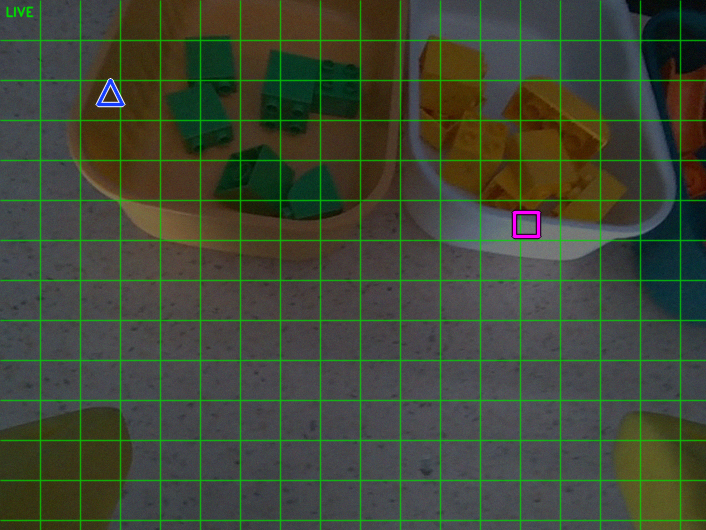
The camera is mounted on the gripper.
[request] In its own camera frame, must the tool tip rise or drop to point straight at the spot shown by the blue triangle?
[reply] Shift up, then it points at the spot shown by the blue triangle.
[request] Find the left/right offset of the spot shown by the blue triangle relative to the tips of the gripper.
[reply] Close to 14.3 centimeters to the left.
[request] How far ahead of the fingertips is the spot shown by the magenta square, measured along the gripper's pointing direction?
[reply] About 17.6 centimeters along the axis.
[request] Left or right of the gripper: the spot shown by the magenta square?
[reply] From what I can see, right.
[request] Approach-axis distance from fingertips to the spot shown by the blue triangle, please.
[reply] Still 20.7 centimeters.
